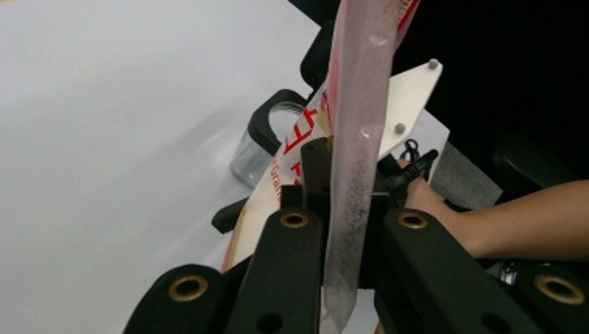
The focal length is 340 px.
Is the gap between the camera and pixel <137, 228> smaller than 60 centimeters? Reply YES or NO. YES
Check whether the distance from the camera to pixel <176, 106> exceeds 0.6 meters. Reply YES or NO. NO
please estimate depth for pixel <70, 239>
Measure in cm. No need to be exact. I'd say 27 centimeters.
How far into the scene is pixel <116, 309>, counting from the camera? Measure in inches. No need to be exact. Pixel <116, 309> sits about 10 inches away.
